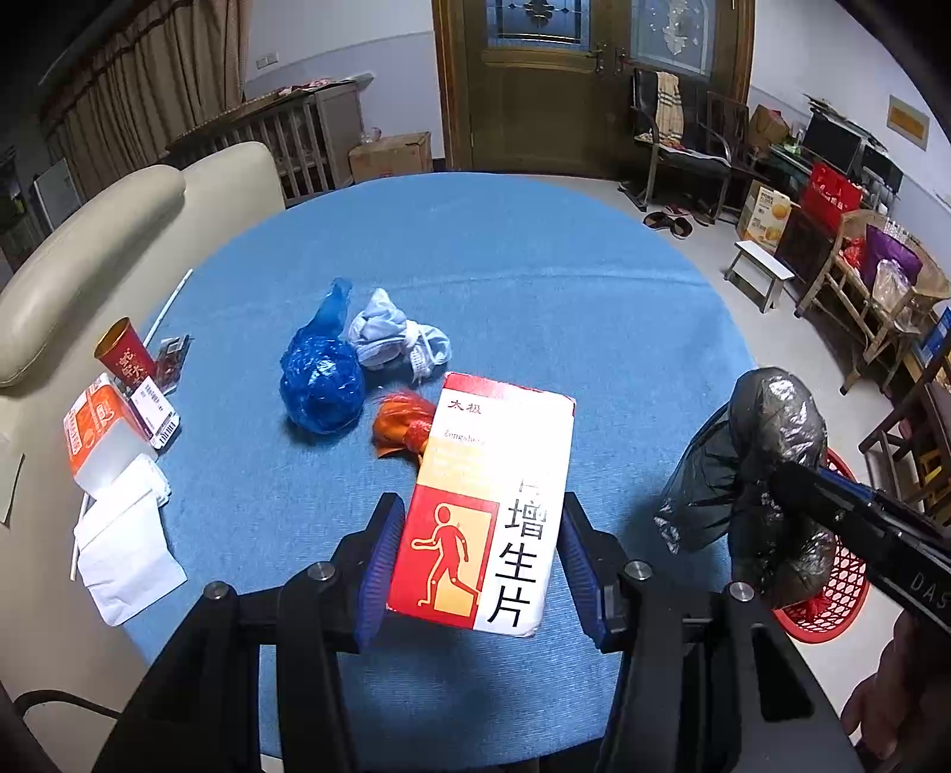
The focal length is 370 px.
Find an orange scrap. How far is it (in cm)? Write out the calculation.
Position in the image: (402, 423)
Opposite edges: (394, 455), (410, 392)
Size in the image = sqrt((410 - 394)**2 + (455 - 392)**2) = 65 px
True size ~ 4.7 cm
Depth = focal length * true size / size in the image = 370 * 4.7 / 65 = 26.8 cm
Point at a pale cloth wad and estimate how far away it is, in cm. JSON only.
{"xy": [396, 342], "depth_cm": 26.2}
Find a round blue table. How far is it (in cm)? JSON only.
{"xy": [535, 286], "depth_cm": 37.0}
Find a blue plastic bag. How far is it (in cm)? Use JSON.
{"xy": [321, 381], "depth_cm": 23.2}
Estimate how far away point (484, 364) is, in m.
0.307
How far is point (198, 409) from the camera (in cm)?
29.6
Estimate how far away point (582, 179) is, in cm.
213.7
